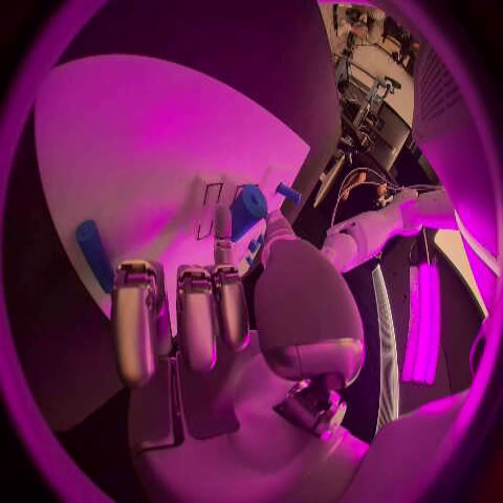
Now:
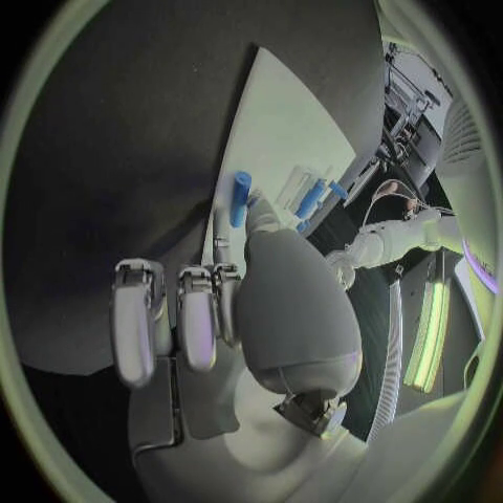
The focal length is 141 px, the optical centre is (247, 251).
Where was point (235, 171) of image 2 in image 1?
[79, 225]
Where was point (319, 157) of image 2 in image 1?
[238, 156]
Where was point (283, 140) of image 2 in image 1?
[139, 152]
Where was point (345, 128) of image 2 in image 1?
[276, 108]
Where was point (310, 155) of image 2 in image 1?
[217, 156]
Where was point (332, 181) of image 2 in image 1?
[280, 184]
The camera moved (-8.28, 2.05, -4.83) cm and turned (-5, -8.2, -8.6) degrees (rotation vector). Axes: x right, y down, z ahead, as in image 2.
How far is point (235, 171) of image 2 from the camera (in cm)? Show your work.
Match in image 1: (79, 225)
Lens distortion: too large to triangulate
Depth: about 11.0 cm
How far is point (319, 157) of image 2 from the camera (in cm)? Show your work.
Match in image 1: (238, 156)
Lens distortion: too large to triangulate
Depth: about 17.5 cm
